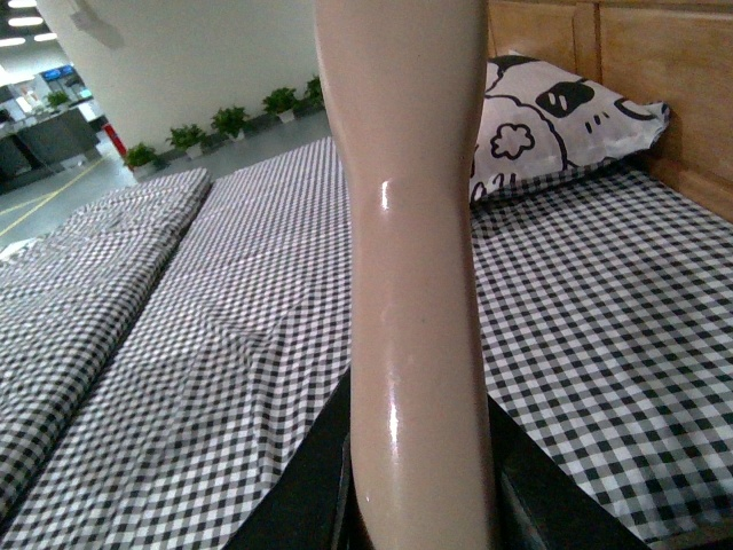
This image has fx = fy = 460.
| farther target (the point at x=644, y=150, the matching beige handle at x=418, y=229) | point at x=644, y=150 |
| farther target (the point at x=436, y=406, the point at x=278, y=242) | point at x=278, y=242 |
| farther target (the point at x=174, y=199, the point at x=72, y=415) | point at x=174, y=199 |
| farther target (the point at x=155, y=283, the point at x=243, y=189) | point at x=243, y=189 |
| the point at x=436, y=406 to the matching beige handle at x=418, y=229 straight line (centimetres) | 3.1 |
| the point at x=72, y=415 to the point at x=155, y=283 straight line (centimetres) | 37.9 |
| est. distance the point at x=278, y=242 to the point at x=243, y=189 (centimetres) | 46.4 |
